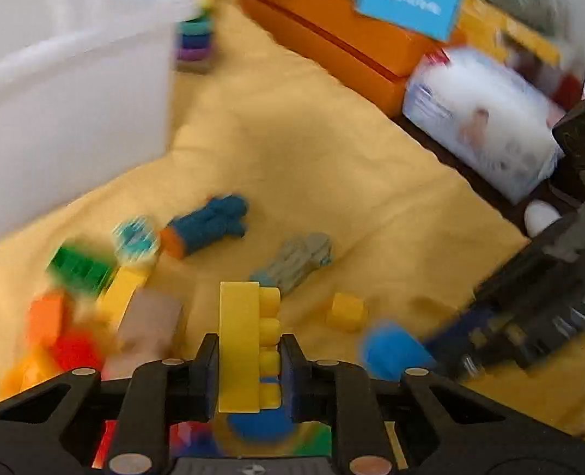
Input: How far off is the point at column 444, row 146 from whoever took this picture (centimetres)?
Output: 40.0
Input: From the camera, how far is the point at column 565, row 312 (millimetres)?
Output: 135
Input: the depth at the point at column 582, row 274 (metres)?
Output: 0.145
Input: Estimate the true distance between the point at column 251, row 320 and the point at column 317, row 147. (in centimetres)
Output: 23.3
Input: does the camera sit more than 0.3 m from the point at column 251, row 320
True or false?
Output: False
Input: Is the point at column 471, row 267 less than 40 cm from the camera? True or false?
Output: True
